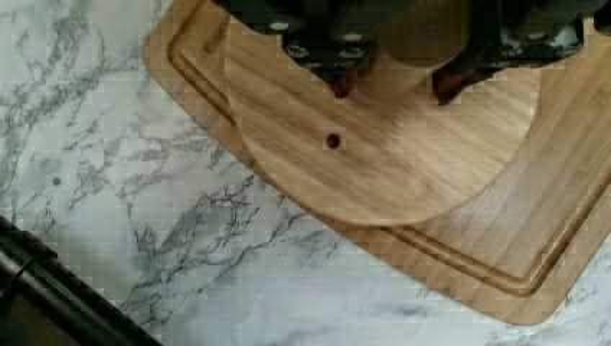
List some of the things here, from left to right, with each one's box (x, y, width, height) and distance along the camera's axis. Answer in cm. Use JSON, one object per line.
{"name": "black plastic part", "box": [0, 218, 161, 128], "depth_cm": 21.2}
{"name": "wooden cutting board", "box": [144, 0, 467, 324], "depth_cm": 24.9}

